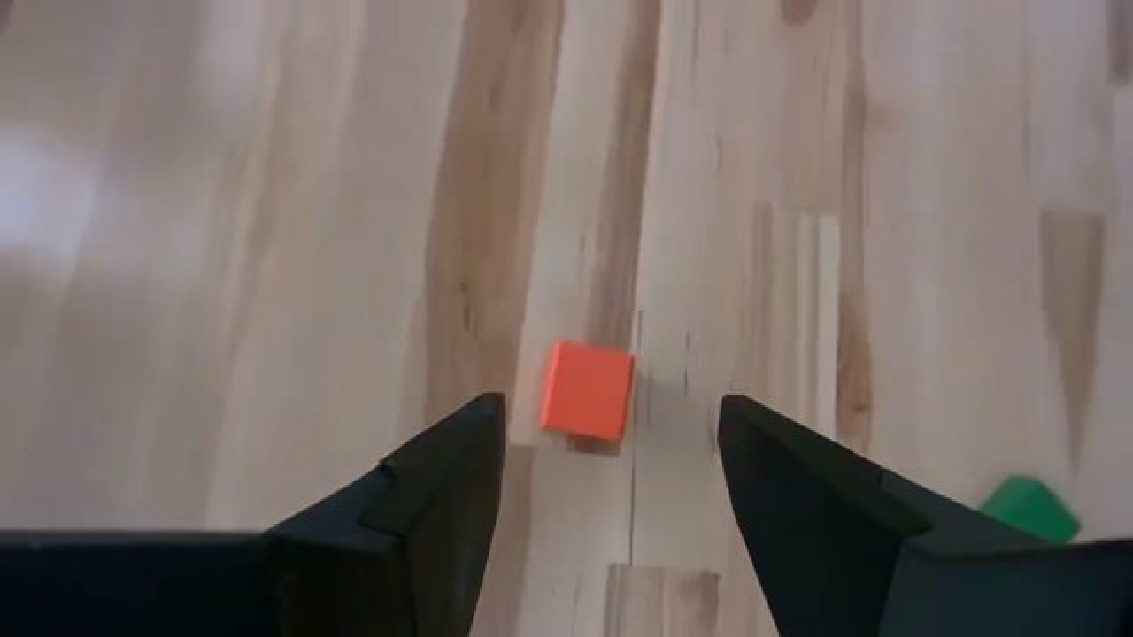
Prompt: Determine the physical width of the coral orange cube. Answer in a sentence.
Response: The coral orange cube has a width of 2.9 cm.

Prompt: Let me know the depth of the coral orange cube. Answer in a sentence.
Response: The camera sees the coral orange cube at a depth of 20.2 cm.

